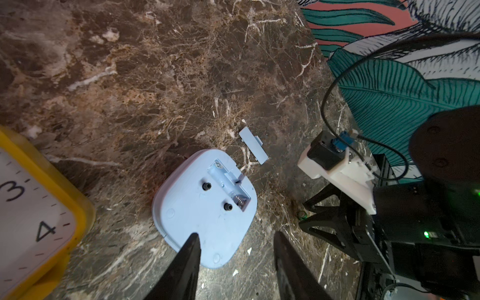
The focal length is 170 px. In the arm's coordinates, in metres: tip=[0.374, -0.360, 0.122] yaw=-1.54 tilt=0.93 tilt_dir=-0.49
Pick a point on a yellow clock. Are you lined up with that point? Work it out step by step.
Yellow clock: pixel (47, 214)
Where the gripper would land if lowered straight down: (195, 227)
Gap right in the image ~ -0.096 m
Gap up in the image ~ 0.014 m
Image right, in the arm's axes = (cos(yaw), sin(yaw)) = (cos(-1.54), sin(-1.54)) = (0.031, -1.000)
Image up, in the arm's axes = (-sin(yaw), cos(yaw)) = (1.000, 0.031)
Move = gap right * image right + gap up * image up = -0.096 * (0.031, -1.000) + 0.014 * (1.000, 0.031) = (0.011, 0.096) m
Goal = tip + move = (0.374, -0.360) + (0.011, 0.096) = (0.385, -0.264) m
Distance to move = sqrt(0.011**2 + 0.096**2) = 0.097 m
Lined up (within 0.02 m)? 0.097 >= 0.02, so no
